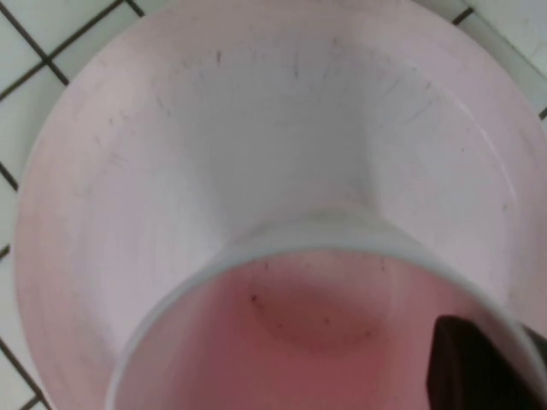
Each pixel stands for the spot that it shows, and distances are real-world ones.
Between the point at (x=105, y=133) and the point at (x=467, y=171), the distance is 15.0 centimeters.
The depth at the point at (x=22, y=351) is 21.7 centimeters.
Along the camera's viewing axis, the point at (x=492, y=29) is 21.0 centimeters out.
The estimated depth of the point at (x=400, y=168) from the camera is 21.4 centimeters.
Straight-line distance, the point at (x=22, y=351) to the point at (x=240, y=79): 14.6 centimeters.
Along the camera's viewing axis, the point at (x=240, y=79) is 21.7 centimeters out.
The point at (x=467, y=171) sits 21.3 centimeters from the camera.
